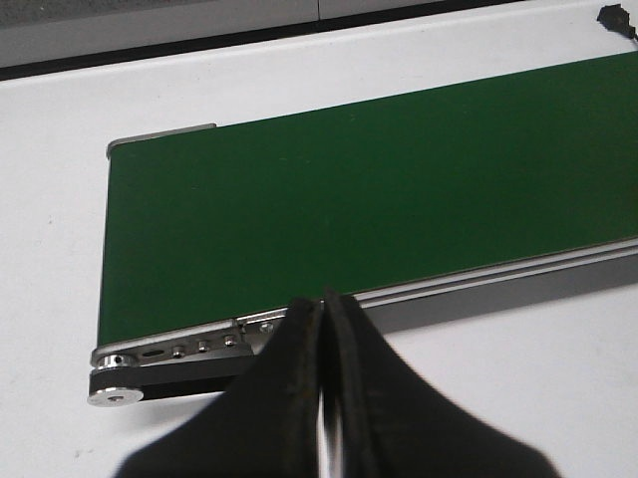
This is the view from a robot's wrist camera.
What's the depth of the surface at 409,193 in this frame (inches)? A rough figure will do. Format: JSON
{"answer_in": 12}

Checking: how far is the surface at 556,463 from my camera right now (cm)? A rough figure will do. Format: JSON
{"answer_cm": 28}

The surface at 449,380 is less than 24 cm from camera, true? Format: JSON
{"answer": false}

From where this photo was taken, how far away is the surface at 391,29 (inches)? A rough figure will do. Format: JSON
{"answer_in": 21}

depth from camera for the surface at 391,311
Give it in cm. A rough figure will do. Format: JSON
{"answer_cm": 34}

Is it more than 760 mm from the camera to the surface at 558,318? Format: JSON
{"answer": false}

